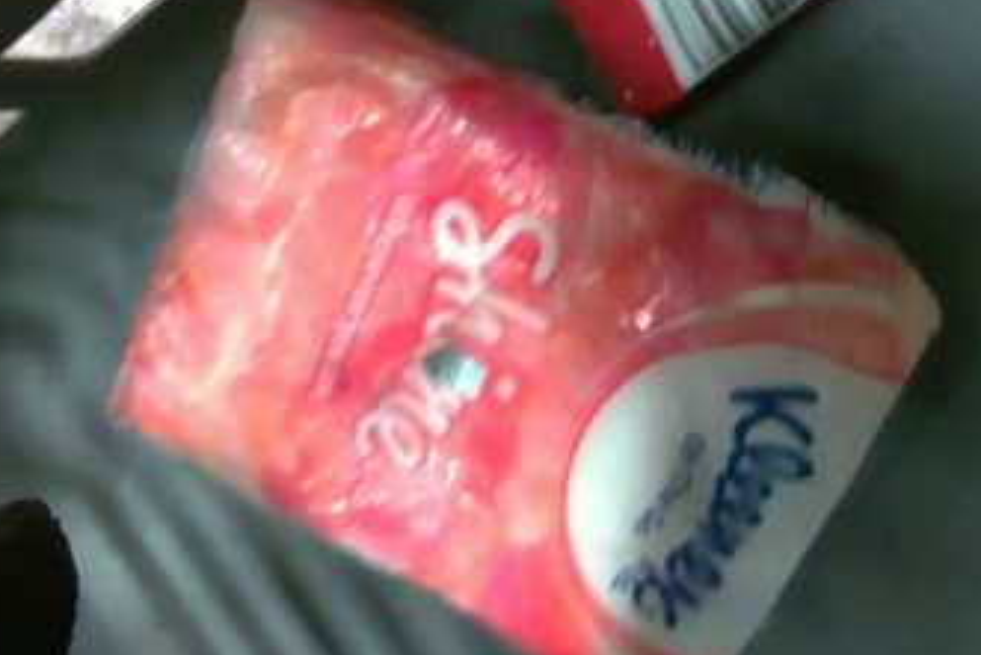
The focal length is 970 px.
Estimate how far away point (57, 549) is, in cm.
9.2
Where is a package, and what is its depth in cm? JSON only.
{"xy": [531, 345], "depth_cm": 9.2}
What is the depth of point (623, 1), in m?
0.100
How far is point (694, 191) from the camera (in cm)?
9.1
